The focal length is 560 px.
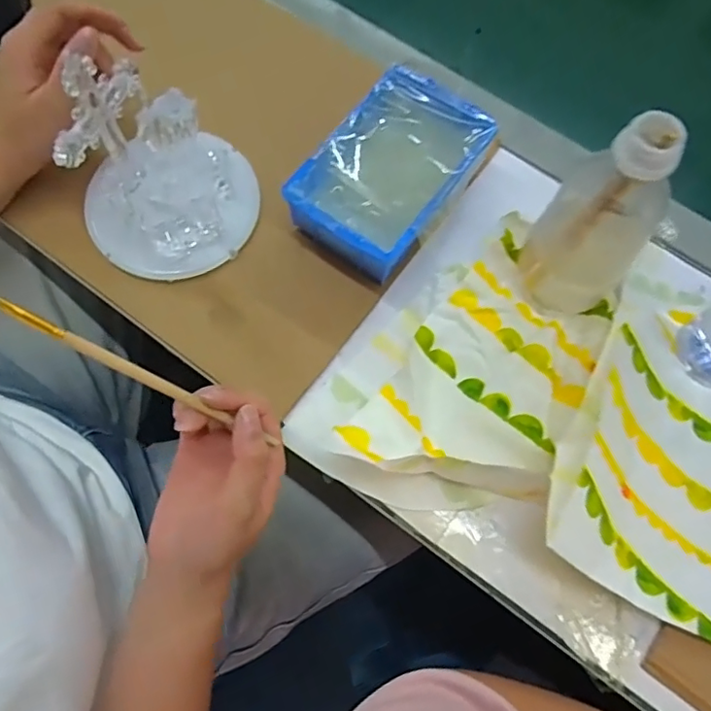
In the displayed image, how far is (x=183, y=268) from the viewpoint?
16.59 inches

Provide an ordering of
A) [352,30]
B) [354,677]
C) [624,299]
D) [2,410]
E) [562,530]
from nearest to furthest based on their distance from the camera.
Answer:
[562,530] → [624,299] → [2,410] → [352,30] → [354,677]

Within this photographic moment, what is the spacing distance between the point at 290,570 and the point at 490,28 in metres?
0.619

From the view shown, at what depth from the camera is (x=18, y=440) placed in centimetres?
40.7

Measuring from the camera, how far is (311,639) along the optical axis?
1.034 meters

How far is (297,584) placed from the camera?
0.492 m

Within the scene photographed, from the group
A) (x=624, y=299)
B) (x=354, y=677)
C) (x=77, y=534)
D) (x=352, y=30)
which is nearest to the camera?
(x=77, y=534)

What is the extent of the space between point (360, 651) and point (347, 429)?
0.825 metres

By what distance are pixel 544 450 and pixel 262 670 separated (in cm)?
85.6

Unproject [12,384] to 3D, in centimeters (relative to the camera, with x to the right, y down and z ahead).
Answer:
(-29.5, 2.5, 48.2)

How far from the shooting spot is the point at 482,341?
40.5 cm

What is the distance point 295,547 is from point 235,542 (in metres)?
0.194

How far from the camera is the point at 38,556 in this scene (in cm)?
29.8

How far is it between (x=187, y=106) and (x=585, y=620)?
44.2 centimetres

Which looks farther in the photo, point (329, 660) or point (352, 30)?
point (329, 660)

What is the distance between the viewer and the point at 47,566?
0.984 ft

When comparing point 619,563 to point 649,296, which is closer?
point 619,563

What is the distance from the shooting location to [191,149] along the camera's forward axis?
1.413ft

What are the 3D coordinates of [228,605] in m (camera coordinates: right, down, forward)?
(-0.104, 0.206, 0.462)

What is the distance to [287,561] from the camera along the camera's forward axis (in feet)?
1.583

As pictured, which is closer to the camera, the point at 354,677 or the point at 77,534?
the point at 77,534

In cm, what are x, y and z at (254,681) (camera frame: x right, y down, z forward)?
(-17.8, 57.7, 99.4)
